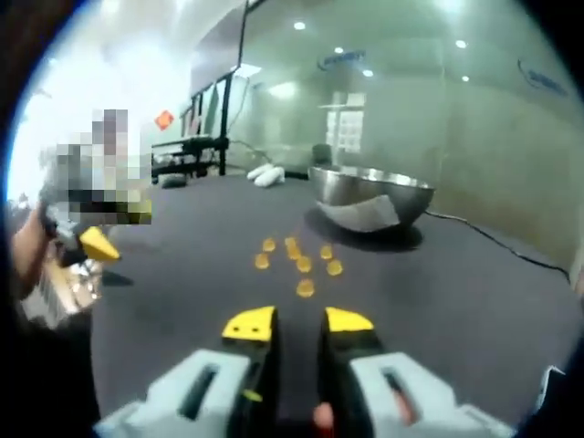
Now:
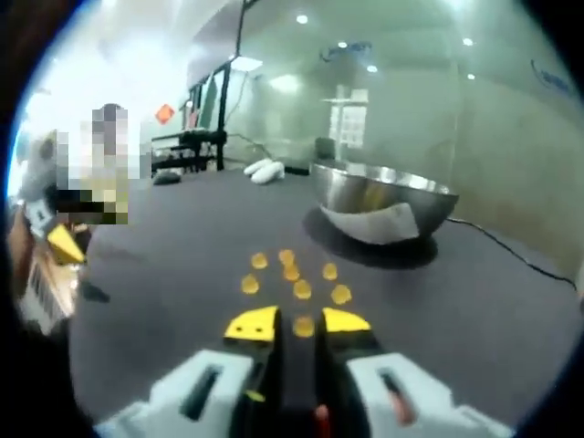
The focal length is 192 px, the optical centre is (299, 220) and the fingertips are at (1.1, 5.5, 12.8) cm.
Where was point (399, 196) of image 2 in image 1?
[384, 191]
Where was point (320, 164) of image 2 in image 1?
[317, 167]
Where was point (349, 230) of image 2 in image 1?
[342, 221]
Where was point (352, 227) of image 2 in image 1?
[345, 218]
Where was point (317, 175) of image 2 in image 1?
[314, 177]
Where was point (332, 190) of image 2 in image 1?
[327, 188]
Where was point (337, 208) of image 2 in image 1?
[332, 202]
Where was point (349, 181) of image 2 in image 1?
[342, 180]
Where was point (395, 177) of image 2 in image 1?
[382, 176]
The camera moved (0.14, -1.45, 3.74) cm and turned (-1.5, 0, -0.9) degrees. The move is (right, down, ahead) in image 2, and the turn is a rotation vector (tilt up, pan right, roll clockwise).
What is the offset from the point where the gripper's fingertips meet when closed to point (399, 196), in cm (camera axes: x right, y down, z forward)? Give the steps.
Match in image 1: (384, 191)
Lens distortion: too large to triangulate
Estimated depth ≈ 14.2 cm
Right of the camera ≈ 8.1 cm
Down from the camera ≈ -2.0 cm
From the fingertips = (right, down, depth) - fingertips = (8.1, -2.0, 14.2) - (1.1, 5.5, 12.8) = (7.0, -7.5, 1.4) cm
Between the fingers? no
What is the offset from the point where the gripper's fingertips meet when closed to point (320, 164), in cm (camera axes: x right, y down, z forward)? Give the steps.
Match in image 1: (317, 167)
Lens distortion: small
With the camera's turn undone = (317, 167) rotated by (1.5, 0, 0.9) degrees = (318, 162)
Parallax in x = 318 - 320 = -2 px, too small to triangulate
Estimated depth ≈ 26.8 cm
Right of the camera ≈ 3.0 cm
Down from the camera ≈ -8.1 cm
From the fingertips = (right, down, depth) - fingertips = (3.0, -8.1, 26.8) - (1.1, 5.5, 12.8) = (1.9, -13.6, 14.0) cm
Between the fingers? no
